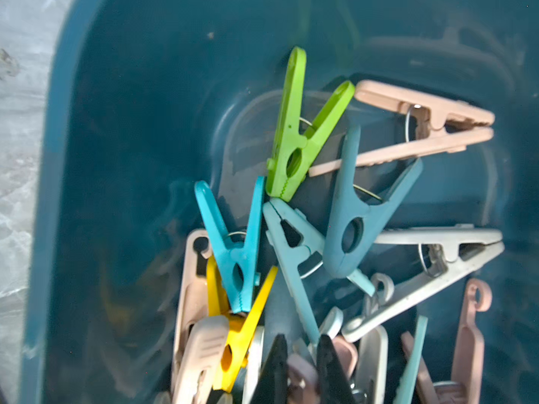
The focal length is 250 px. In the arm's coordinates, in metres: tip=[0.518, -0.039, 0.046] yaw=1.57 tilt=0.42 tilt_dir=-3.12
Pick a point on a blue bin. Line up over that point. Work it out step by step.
Blue bin: at (428, 48)
Where the gripper would land: (305, 349)
Gap right in the picture ~ 0.048 m
Gap up in the picture ~ 0.108 m
Picture right, in the arm's axes = (cos(yaw), sin(yaw)) = (cos(1.57), sin(1.57)) = (0.001, 1.000)
Picture up, in the arm's axes = (-sin(yaw), cos(yaw)) = (-1.000, 0.001)
Move = gap right * picture right + gap up * picture up = 0.048 * (0.001, 1.000) + 0.108 * (-1.000, 0.001) = (-0.108, 0.048) m
Goal = tip + move = (0.518, -0.039) + (-0.108, 0.048) = (0.410, 0.009) m
Length of the move = sqrt((-0.108)**2 + 0.048**2) = 0.118 m
Lined up to begin with (within 0.02 m)? 0.118 >= 0.02, so no
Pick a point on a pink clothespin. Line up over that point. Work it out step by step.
Pink clothespin: at (435, 111)
Where the gripper would land: (305, 349)
Gap right in the picture ~ 0.053 m
Gap up in the picture ~ 0.086 m
Picture right, in the arm's axes = (cos(yaw), sin(yaw)) = (cos(1.57), sin(1.57)) = (0.001, 1.000)
Picture up, in the arm's axes = (-sin(yaw), cos(yaw)) = (-1.000, 0.001)
Move = gap right * picture right + gap up * picture up = 0.053 * (0.001, 1.000) + 0.086 * (-1.000, 0.001) = (-0.086, 0.053) m
Goal = tip + move = (0.518, -0.039) + (-0.086, 0.053) = (0.432, 0.014) m
Length of the move = sqrt((-0.086)**2 + 0.053**2) = 0.101 m
Lined up to begin with (within 0.02 m)? 0.101 >= 0.02, so no
